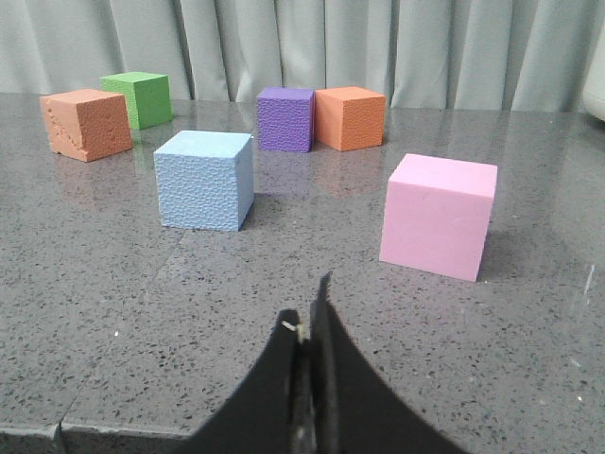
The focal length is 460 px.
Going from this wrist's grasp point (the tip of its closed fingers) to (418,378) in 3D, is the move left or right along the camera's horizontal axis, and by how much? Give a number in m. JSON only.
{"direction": "right", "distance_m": 0.053}

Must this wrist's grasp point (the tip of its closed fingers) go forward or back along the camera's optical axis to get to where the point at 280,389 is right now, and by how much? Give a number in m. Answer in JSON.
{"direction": "back", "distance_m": 0.039}

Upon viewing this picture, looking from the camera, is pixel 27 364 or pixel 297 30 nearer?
pixel 27 364

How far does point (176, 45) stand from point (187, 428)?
2.184ft

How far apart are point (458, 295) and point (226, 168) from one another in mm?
177

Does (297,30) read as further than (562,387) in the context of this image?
Yes

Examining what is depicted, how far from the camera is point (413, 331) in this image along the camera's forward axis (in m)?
0.252

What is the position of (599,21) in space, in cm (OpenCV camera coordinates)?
(43.3, -28.1, 67.6)

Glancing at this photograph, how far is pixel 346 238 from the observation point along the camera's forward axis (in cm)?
34.6

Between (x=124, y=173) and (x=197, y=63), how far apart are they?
345 mm

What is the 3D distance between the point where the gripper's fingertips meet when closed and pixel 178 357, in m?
0.137

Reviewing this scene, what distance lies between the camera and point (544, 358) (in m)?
0.235

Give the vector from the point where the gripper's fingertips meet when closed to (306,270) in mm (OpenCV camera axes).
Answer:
(2, 4, 189)

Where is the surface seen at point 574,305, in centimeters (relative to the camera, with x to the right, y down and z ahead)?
(16.1, 5.3, 27.6)

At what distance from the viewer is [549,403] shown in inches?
8.27

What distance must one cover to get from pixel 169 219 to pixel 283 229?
3.43 inches

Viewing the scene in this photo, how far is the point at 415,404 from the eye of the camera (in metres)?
0.208

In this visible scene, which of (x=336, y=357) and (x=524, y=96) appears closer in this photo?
(x=336, y=357)

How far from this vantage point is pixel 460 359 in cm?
23.3

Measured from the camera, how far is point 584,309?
273 millimetres

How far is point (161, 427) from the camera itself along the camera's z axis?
19.5cm

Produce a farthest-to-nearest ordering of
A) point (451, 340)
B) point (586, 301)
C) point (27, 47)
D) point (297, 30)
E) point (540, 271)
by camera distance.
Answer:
1. point (27, 47)
2. point (297, 30)
3. point (540, 271)
4. point (586, 301)
5. point (451, 340)

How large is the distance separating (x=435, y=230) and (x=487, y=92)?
1.727 ft

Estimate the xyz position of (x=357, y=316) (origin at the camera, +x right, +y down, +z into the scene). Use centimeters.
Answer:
(3.3, 5.7, 26.3)

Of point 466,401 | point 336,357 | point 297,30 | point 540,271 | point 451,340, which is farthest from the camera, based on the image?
point 297,30

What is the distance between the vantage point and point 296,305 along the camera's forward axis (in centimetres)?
27.2

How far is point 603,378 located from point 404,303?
0.333ft
